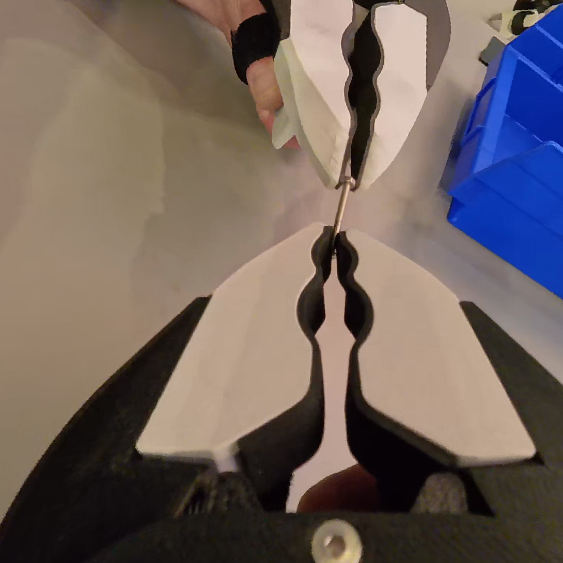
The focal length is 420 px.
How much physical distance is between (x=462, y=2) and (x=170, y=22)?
0.62m

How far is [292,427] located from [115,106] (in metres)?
0.24

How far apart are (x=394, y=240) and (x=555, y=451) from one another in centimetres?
23.0

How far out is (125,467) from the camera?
6.8cm

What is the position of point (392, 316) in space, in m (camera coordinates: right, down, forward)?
(0.025, 0.007, 0.089)

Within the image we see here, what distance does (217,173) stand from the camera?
257 mm

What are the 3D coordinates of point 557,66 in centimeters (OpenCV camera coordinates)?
(25.8, -20.1, 34.3)

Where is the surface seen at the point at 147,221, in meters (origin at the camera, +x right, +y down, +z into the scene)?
(-0.068, -0.033, 0.231)

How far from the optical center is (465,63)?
0.41 m

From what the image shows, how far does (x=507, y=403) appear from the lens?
0.07 m

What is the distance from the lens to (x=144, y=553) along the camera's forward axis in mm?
54

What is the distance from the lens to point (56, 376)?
192mm

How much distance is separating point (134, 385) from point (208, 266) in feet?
0.51

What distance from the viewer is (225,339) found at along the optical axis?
0.287 feet

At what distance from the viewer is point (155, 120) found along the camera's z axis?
258 millimetres

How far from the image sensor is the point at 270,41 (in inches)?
6.80
